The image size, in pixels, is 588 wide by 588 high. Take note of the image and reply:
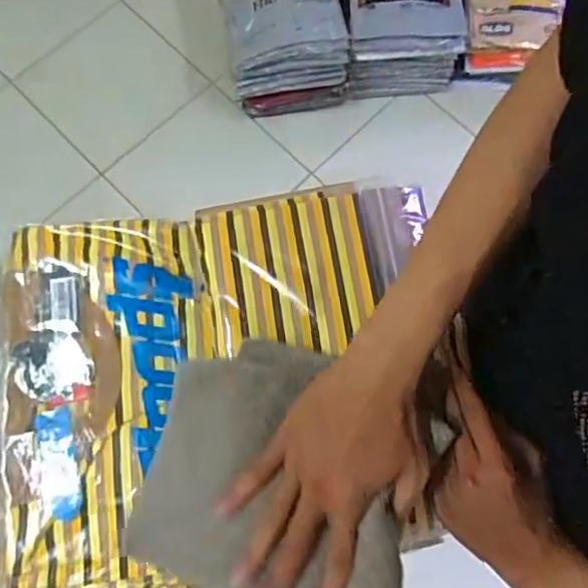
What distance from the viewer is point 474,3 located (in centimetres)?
144.2

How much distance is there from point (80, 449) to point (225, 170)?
1182 millimetres

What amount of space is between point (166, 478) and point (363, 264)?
0.226 metres

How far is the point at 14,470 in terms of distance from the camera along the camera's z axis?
47.6cm

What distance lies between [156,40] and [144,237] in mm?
1502

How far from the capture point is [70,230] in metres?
0.526

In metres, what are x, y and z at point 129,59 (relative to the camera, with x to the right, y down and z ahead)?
(-0.490, -0.706, 1.798)

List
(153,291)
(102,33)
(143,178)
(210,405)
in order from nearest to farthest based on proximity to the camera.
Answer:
(210,405), (153,291), (143,178), (102,33)

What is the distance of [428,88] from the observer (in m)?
1.546

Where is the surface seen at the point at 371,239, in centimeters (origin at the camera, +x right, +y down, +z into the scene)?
(6.7, -4.7, 49.8)

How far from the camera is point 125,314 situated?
1.649ft

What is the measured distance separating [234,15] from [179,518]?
1333 mm

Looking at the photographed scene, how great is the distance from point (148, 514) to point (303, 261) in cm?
22.5

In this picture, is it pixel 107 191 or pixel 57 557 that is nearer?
pixel 57 557

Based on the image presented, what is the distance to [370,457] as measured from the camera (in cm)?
40.3

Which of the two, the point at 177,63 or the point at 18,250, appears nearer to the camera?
the point at 18,250

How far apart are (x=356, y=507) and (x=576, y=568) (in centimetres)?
16.4

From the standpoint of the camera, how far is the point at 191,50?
5.999 feet

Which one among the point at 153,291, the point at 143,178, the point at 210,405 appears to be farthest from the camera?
the point at 143,178

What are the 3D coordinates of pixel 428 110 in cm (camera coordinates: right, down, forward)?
(36.8, -49.8, 156.7)

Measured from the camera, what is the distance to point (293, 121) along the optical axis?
5.235 ft

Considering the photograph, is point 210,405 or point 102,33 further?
point 102,33

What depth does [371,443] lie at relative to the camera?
0.403 meters
